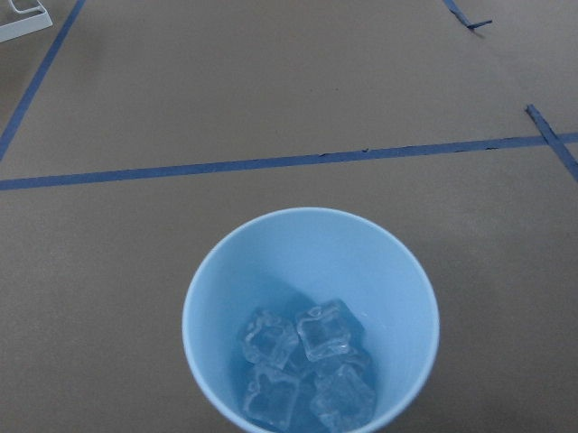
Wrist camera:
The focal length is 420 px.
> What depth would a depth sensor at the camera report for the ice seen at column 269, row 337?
about 17.5 cm
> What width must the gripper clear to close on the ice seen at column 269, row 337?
about 2.2 cm
